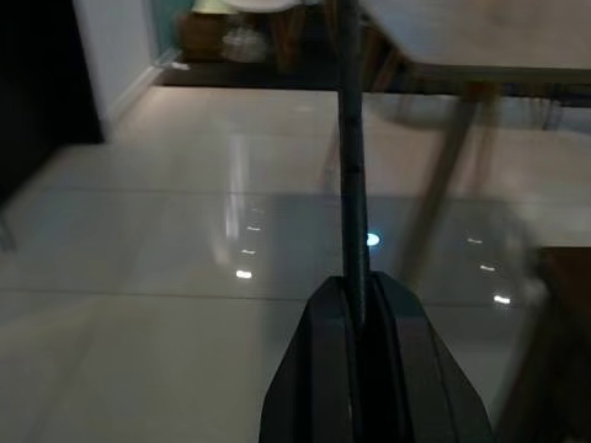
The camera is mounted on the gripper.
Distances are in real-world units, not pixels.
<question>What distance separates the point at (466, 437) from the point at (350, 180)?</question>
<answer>5.2 cm.</answer>
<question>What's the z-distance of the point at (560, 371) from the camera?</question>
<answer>36.6 cm.</answer>
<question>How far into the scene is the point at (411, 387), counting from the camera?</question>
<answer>7.2 cm.</answer>
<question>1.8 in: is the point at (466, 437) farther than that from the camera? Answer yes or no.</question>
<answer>Yes.</answer>
